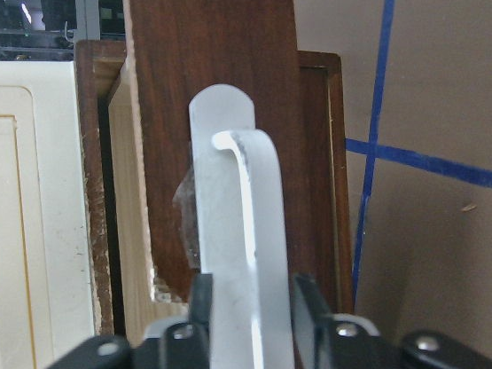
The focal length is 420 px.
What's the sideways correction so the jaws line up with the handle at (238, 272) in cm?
left: 0.5 cm
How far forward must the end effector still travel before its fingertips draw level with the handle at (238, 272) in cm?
0.9 cm
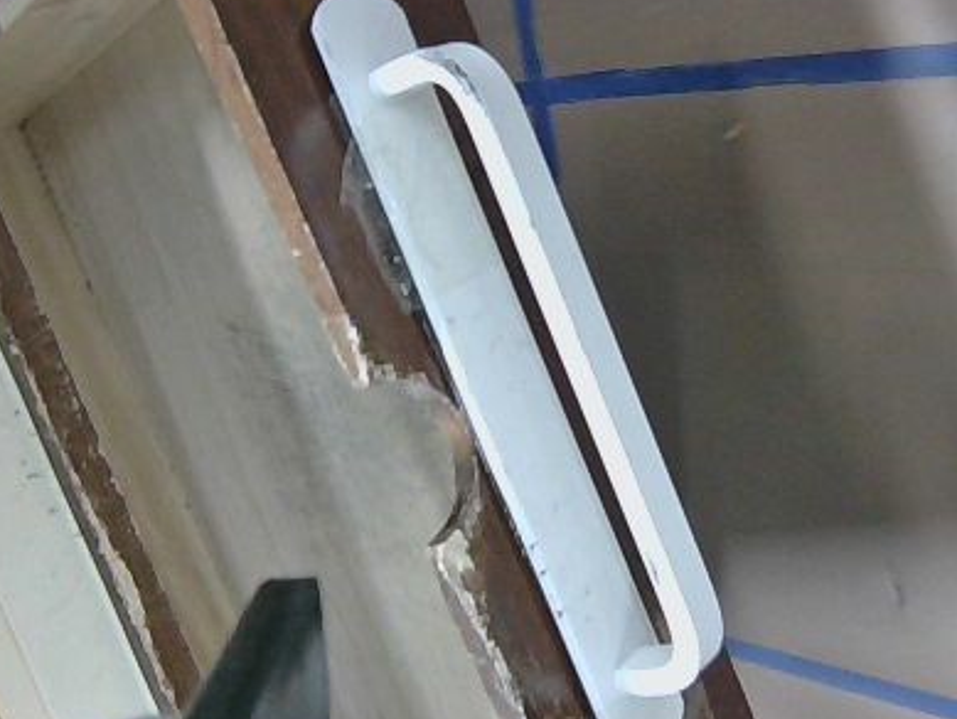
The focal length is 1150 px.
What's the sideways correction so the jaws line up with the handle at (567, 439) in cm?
left: 1.8 cm
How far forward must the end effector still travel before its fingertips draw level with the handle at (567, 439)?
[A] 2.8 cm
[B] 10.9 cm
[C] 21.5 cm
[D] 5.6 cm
[B]
